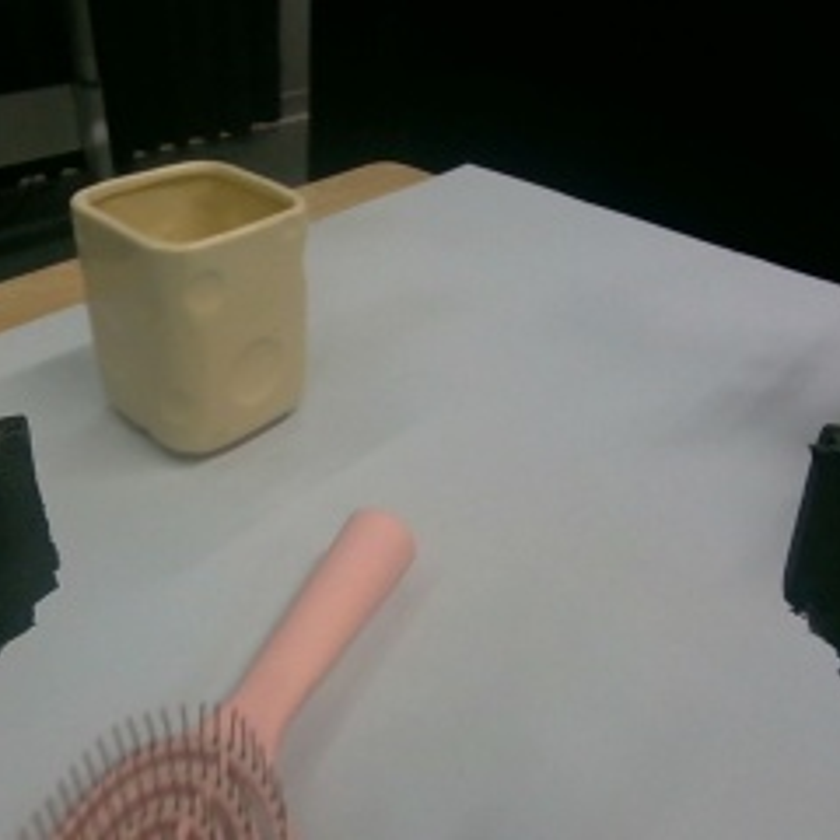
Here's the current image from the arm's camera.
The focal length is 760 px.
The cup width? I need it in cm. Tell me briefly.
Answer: 9.9 cm, roughly.
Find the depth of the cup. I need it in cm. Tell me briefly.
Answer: I'd estimate 37.3 cm.
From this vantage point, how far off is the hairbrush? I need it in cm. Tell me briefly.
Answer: Somewhere near 21.5 cm.
